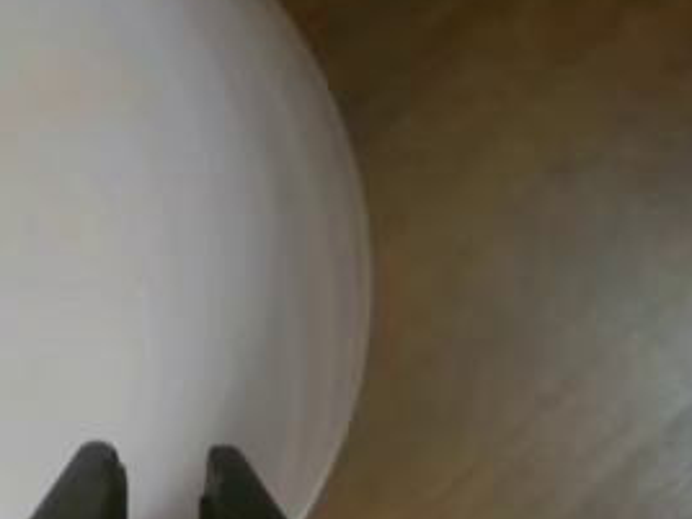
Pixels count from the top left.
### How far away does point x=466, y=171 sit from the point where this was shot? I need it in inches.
8.3 inches

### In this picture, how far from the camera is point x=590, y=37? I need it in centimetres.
20.8 centimetres

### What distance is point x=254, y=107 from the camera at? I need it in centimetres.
20.0 centimetres

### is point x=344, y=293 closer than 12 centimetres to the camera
nope

